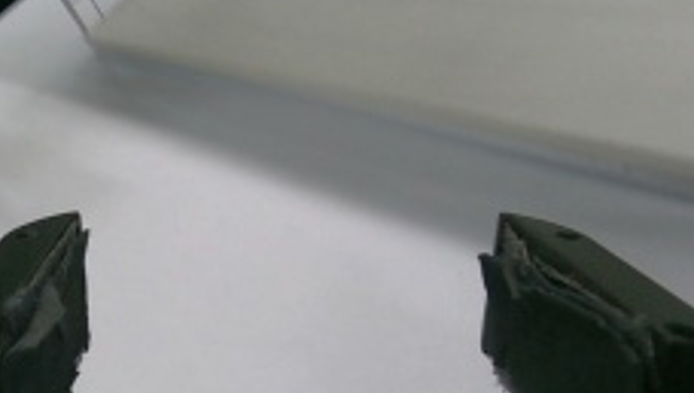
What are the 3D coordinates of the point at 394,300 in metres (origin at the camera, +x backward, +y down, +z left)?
(-0.241, 0.037, -0.016)

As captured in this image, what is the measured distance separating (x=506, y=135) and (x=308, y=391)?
0.388ft

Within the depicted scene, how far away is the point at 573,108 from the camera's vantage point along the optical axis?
25.5 cm

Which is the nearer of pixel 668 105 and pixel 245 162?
pixel 668 105

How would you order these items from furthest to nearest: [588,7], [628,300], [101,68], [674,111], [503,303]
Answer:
[101,68]
[588,7]
[674,111]
[503,303]
[628,300]

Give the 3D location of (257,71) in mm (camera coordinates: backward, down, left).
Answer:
(-334, -63, 46)

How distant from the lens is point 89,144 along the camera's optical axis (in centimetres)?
36.6

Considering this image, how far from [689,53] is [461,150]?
0.271 feet

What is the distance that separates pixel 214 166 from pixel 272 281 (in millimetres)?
83

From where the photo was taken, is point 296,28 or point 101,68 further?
point 101,68

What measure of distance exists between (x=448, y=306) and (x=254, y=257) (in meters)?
0.084

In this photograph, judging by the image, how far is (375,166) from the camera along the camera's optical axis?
11.32 inches

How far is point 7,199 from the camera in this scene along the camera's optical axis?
1.162 feet

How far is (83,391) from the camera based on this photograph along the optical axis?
24.8 cm

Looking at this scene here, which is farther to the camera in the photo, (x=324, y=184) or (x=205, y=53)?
(x=205, y=53)

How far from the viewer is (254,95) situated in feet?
1.142

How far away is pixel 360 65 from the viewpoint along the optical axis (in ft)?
1.013

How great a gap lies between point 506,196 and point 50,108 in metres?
0.296

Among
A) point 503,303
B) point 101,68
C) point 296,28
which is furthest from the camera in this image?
point 101,68

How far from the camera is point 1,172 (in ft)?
1.229

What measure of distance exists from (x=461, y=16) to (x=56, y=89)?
0.267m

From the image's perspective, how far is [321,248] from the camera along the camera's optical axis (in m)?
0.266

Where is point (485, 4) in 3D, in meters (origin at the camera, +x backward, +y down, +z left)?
(-0.311, -0.085, -0.059)
